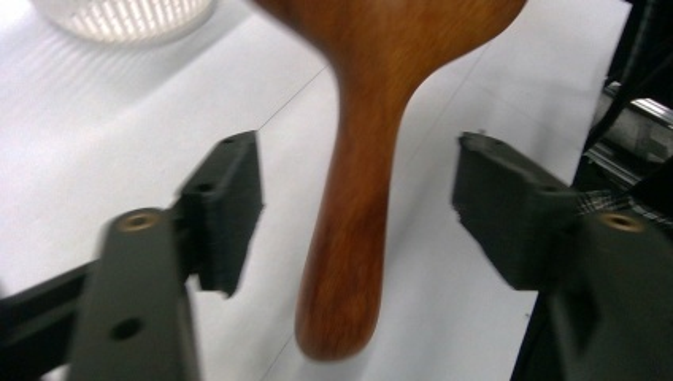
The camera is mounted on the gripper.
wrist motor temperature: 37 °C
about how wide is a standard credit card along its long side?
about 8.6 cm
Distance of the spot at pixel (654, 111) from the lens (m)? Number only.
1.283
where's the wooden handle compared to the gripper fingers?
between the two fingers
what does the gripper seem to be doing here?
lining up to grab a wooden handle
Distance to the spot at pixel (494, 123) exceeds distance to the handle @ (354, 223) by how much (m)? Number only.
0.164
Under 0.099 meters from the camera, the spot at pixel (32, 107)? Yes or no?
no
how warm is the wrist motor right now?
the wrist motor is at 37 °c.
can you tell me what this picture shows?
a reddish-brown wooden object with a rounded handle sits between two black gripper fingers over a white surface, with part of a pale round item at the top left.
